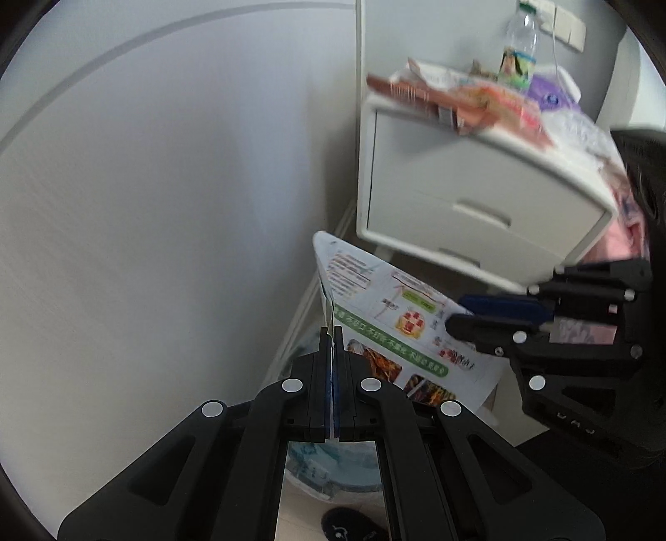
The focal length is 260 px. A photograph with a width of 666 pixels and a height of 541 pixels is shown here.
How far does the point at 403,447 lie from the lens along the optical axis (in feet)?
0.160

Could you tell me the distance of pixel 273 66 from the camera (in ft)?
0.642

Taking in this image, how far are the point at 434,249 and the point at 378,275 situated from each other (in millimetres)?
265

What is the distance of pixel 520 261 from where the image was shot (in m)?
0.318

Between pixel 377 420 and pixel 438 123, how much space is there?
278 millimetres

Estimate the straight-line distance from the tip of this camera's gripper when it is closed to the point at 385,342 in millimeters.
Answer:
50

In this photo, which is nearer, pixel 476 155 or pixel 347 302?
pixel 347 302

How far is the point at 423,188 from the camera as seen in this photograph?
0.311m

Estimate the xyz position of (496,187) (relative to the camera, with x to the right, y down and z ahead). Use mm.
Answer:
(202, -106, 252)

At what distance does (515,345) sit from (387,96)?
0.864 ft

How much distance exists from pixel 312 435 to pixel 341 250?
135 millimetres

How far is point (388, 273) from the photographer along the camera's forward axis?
17.6cm

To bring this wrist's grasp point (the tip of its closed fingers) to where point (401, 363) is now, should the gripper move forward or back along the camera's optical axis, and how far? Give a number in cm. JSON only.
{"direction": "forward", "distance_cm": 2.9}

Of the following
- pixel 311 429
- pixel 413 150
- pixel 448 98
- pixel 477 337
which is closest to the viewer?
pixel 311 429

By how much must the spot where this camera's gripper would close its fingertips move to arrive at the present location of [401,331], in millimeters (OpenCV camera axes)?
(47, 4, 33)

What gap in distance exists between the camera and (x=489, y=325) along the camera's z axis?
0.426ft

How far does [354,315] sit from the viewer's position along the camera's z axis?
0.169 meters

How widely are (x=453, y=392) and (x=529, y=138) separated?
27.5 cm

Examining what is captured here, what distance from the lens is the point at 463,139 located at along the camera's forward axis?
225mm

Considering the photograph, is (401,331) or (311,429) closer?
(311,429)

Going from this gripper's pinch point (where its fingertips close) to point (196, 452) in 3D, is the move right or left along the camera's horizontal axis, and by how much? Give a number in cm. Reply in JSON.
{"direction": "left", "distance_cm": 3.3}

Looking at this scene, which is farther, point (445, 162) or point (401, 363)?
point (445, 162)

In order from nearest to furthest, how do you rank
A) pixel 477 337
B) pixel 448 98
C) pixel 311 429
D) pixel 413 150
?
pixel 311 429, pixel 477 337, pixel 448 98, pixel 413 150

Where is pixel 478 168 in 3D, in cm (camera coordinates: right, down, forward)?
(17.3, -12.3, 24.4)

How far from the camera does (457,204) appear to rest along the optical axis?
305mm

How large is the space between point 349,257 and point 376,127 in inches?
7.29

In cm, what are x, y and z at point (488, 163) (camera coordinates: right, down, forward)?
(18.1, -12.6, 23.2)
